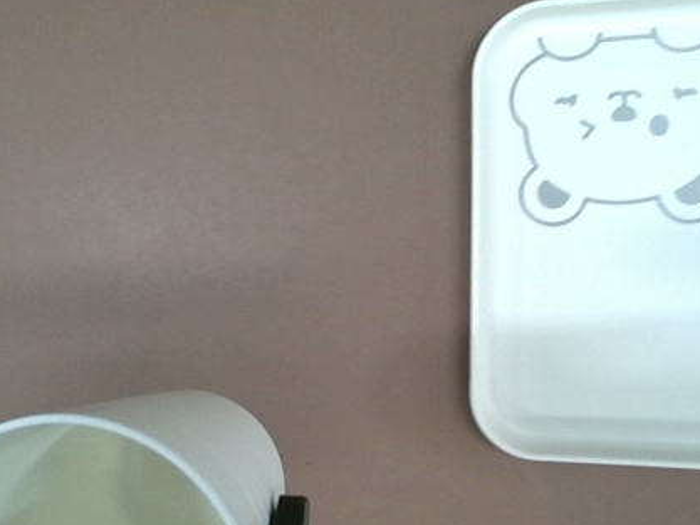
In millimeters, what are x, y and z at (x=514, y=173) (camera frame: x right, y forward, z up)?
(80, 329, 43)

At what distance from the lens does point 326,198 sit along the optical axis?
35.1 centimetres

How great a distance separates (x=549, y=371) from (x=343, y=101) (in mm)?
174

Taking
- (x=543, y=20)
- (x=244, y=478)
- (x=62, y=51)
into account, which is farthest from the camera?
(x=62, y=51)

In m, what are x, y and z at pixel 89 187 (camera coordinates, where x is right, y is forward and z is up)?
(-0.153, 0.377, 0.044)

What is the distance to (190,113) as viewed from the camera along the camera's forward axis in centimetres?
36.2

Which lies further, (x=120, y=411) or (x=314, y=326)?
(x=314, y=326)

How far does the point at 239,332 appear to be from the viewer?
0.364 m

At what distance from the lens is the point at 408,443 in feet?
1.145

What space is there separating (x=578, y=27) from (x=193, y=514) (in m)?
0.274

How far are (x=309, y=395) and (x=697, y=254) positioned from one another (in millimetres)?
206

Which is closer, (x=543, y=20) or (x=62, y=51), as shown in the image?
(x=543, y=20)

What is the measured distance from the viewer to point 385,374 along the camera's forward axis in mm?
349

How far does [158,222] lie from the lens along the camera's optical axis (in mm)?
370

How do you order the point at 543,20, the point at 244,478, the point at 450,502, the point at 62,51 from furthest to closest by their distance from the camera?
1. the point at 62,51
2. the point at 450,502
3. the point at 543,20
4. the point at 244,478

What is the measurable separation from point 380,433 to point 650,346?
143mm

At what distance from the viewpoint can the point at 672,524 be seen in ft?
1.068

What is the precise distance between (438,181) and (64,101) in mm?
222

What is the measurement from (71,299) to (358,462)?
0.646 ft

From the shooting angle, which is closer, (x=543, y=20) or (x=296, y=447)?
(x=543, y=20)

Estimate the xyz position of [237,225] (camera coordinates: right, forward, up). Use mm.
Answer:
(-63, 361, 20)

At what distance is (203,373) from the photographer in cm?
37.0

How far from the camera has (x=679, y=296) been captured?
1.044 ft
